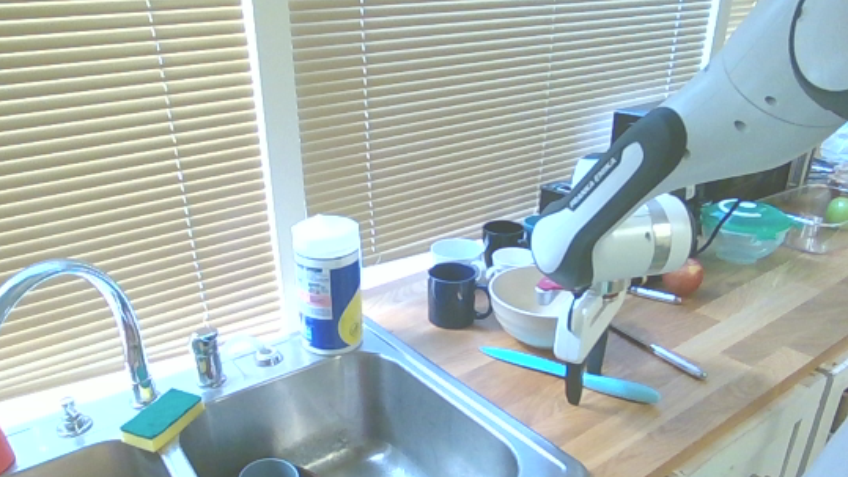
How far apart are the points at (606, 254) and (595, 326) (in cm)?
18.6
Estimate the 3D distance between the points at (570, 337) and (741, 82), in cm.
38.7
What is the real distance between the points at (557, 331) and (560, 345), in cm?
1.9
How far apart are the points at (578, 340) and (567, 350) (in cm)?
2.0
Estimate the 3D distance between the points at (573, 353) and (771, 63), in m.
0.425
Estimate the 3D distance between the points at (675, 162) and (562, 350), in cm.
32.8
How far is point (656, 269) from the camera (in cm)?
69.9
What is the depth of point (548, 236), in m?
0.689
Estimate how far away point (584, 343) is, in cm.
79.7
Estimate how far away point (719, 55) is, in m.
0.511
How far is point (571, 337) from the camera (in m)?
0.786
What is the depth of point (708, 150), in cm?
51.9
